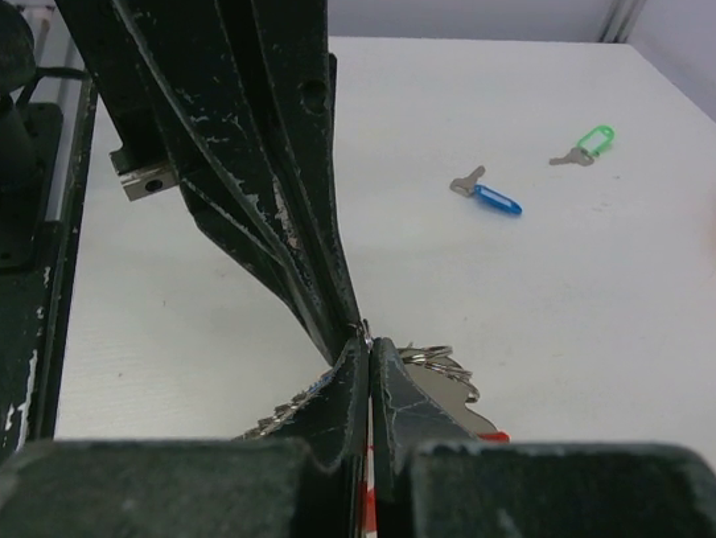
Is the spot at 350,208 nearer than 93 centimetres to the camera or not?
yes

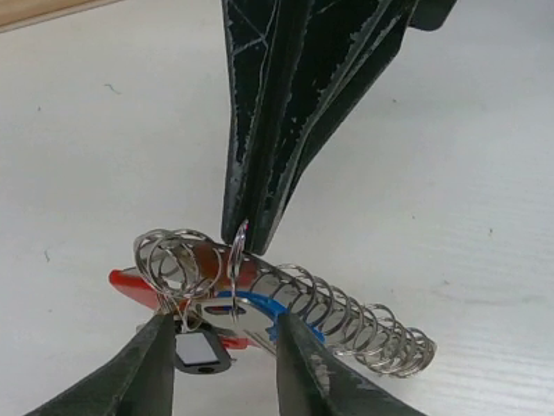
Is the spot at 220,136 nearer than 90 centimetres to the camera or not?
yes

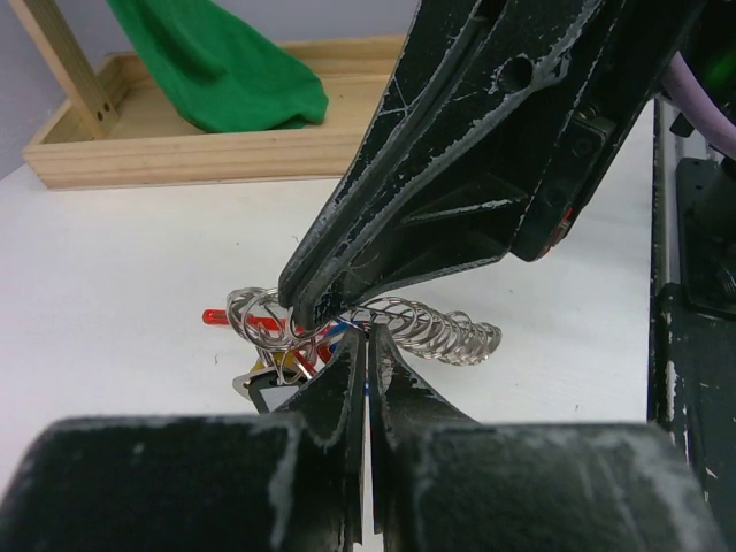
Is the spot at 9,237 nearer than 83 centimetres to the camera or not?
yes

